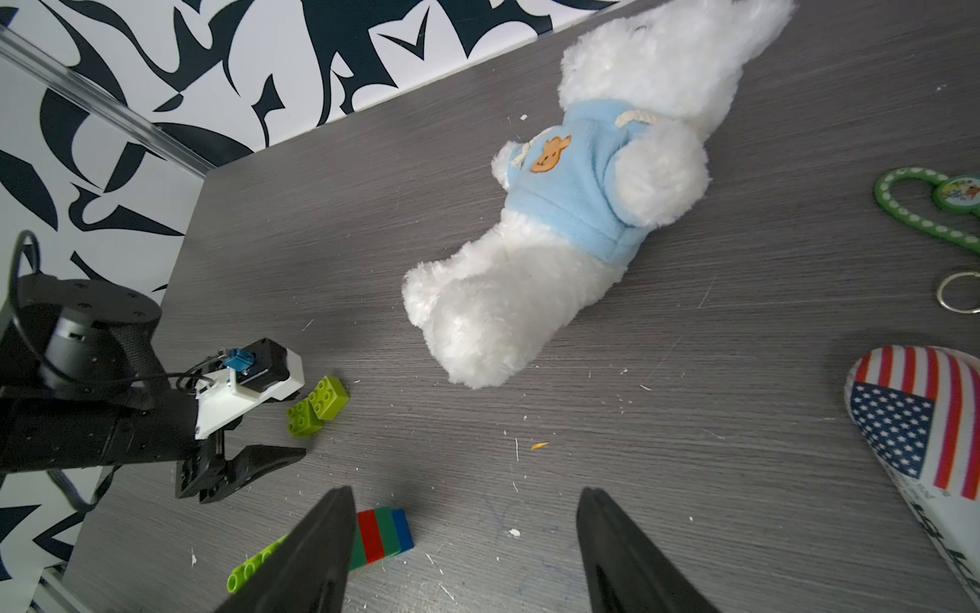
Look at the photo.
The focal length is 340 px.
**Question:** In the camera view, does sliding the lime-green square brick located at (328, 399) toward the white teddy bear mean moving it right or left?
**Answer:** right

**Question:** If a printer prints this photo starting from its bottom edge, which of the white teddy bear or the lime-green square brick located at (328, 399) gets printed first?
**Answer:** the lime-green square brick

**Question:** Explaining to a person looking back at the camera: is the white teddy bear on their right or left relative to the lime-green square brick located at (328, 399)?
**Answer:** left

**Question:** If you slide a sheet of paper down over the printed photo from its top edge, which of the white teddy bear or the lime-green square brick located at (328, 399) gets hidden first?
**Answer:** the white teddy bear

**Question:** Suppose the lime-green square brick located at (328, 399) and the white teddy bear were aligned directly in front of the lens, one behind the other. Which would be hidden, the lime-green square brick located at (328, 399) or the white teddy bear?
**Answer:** the lime-green square brick

